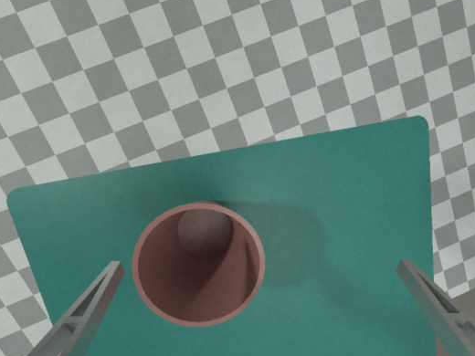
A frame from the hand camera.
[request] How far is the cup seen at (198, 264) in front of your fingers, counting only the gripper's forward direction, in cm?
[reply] 7.3 centimetres.
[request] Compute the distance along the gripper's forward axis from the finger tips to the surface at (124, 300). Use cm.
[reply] 6.7 centimetres.
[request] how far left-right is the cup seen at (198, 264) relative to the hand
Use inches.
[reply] 1.7 inches left.
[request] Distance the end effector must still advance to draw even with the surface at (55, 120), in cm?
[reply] 12.6 centimetres.
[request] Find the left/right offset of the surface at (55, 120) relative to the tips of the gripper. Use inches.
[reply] 5.8 inches left.
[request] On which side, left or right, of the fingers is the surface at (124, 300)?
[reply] Left.
